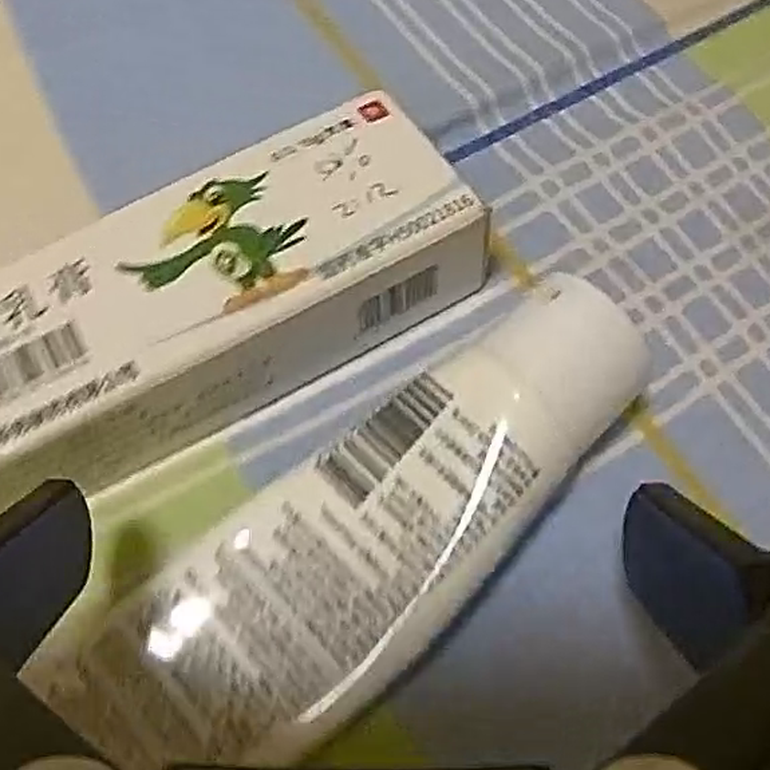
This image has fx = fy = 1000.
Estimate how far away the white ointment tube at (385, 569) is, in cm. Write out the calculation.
Actual size ≈ 3.8 cm
Edges: (298, 465), (440, 635)
Apparent size = √((440 − 298)² + (635 − 465)²) = 222 px
Distance from the camera = focal length × actual size ÷ apparent size = 1000 × 3.8 ÷ 222 = 17.1 cm
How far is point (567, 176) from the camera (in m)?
0.220
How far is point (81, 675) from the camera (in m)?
0.157
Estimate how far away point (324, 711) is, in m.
0.151
